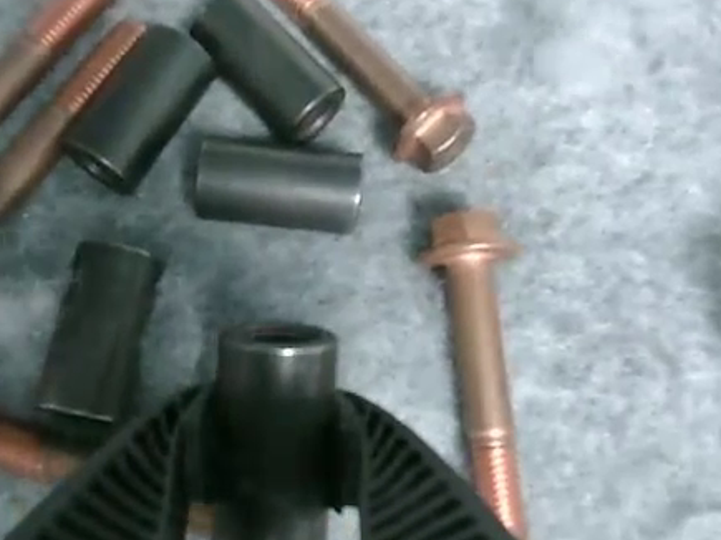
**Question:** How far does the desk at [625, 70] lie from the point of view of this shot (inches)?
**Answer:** Around 7.3 inches

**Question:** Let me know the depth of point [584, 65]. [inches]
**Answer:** Around 7.3 inches

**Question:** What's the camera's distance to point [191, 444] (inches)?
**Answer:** Around 4.3 inches

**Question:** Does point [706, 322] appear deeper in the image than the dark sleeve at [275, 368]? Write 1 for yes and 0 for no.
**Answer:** 1

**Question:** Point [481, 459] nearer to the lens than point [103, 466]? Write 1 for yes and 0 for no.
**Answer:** 0

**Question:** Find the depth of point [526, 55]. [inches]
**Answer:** Around 7.2 inches

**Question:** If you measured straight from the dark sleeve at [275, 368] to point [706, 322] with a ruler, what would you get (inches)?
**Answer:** Around 4.2 inches

